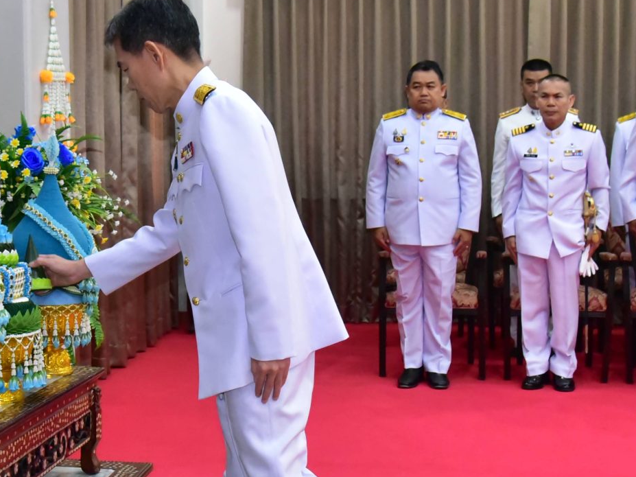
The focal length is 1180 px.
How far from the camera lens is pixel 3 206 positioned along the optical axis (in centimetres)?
293

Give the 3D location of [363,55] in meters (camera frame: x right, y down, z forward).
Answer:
(0.30, -1.25, 8.12)

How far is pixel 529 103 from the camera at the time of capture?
6.69 meters

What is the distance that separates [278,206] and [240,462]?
56 centimetres

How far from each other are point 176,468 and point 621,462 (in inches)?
65.7

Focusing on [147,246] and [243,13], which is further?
[243,13]

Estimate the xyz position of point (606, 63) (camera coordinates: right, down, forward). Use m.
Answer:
(1.91, -1.16, 8.01)

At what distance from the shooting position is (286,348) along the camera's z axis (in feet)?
7.78

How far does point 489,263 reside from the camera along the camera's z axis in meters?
6.57

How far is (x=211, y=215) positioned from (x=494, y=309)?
4607mm

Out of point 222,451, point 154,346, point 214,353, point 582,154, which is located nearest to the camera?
point 214,353

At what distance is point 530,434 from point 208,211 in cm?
286

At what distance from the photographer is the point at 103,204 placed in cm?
324

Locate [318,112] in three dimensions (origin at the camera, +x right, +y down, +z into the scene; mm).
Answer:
(-7, -867, 8167)

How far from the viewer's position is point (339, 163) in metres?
8.16

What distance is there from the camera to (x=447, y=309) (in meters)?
6.06

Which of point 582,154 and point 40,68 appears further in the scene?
point 582,154

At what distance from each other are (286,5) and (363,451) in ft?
13.9

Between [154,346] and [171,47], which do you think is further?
[154,346]

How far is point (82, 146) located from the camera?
561 cm

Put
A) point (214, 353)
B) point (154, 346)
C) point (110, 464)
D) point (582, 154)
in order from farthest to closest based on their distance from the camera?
point (154, 346)
point (582, 154)
point (110, 464)
point (214, 353)

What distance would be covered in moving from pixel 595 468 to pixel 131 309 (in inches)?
121

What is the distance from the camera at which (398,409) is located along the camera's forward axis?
5461mm
